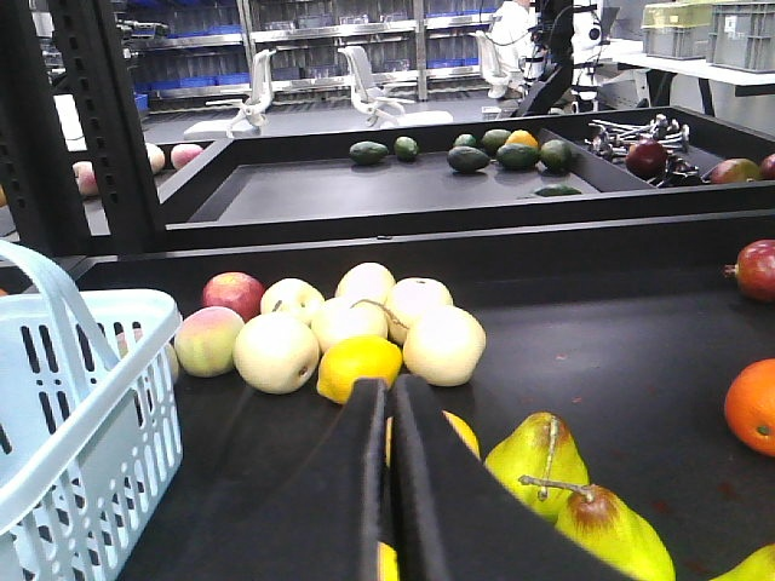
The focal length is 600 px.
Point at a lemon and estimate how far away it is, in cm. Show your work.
Pixel: (361, 356)
Edges: (317, 381), (400, 349)
Size in the image = √((400 − 317)² + (381 − 349)²) = 89 px
True size ≈ 8.8 cm
Depth = focal length × true size ÷ size in the image = 600 × 8.8 ÷ 89 = 59.3 cm
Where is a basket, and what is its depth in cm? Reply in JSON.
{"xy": [90, 432], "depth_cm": 35.3}
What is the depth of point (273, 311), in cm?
66.9
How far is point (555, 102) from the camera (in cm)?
244.5
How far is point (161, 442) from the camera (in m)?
0.48
